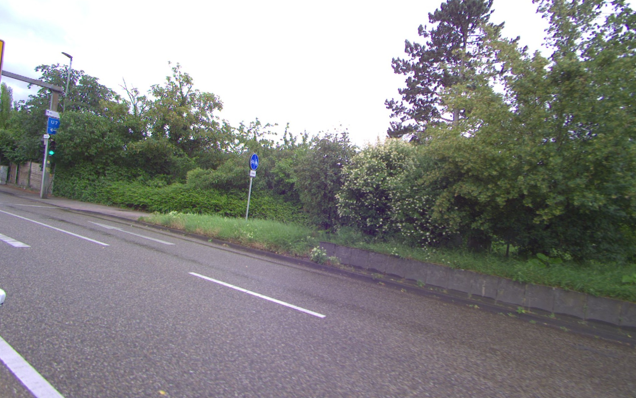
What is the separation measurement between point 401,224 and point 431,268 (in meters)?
1.39

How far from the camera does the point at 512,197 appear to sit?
22.0 ft

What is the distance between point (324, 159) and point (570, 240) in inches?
269

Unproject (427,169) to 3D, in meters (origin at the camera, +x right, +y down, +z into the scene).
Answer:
(2.78, -0.72, 8.43)

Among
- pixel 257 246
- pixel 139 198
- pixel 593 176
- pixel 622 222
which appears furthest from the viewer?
pixel 139 198

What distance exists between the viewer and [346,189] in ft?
30.9

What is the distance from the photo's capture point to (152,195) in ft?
61.1

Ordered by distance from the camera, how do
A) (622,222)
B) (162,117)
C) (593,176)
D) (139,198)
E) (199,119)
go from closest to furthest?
(593,176), (622,222), (139,198), (162,117), (199,119)

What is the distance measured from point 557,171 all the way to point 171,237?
10.4 meters

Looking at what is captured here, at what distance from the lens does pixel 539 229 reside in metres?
7.43

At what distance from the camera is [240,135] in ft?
76.4

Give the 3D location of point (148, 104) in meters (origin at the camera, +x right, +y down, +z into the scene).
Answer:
(-10.07, -5.38, 19.83)

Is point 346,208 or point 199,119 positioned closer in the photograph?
point 346,208

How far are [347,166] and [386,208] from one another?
1639 millimetres

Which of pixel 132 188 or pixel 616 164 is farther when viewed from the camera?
pixel 132 188

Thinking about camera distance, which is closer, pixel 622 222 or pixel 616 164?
pixel 616 164

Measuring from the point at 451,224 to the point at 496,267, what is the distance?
1306 mm

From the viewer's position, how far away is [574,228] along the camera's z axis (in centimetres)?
718

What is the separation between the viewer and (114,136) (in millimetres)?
20254

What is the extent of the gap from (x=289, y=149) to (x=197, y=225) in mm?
10134

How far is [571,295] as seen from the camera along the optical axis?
21.3 ft

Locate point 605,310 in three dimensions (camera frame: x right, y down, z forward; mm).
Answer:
(5412, 2024, 6214)

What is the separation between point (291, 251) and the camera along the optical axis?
9.58m
